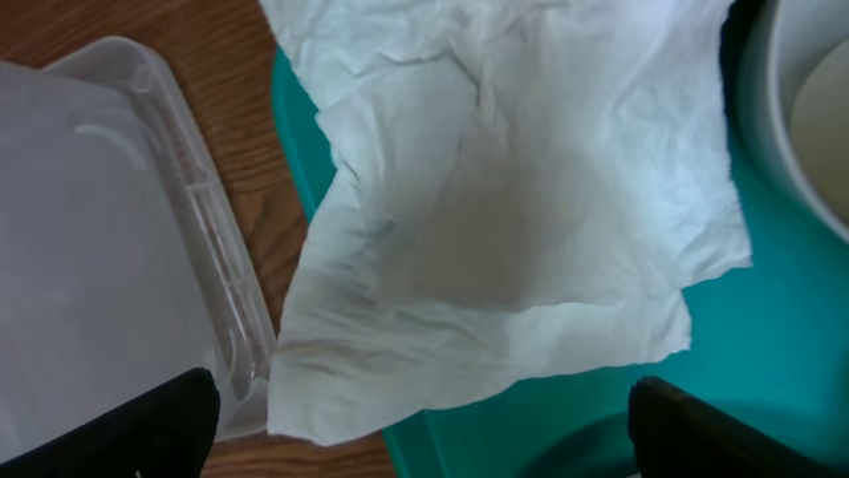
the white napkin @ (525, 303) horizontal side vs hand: Right.
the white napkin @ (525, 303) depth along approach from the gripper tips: 2 inches.
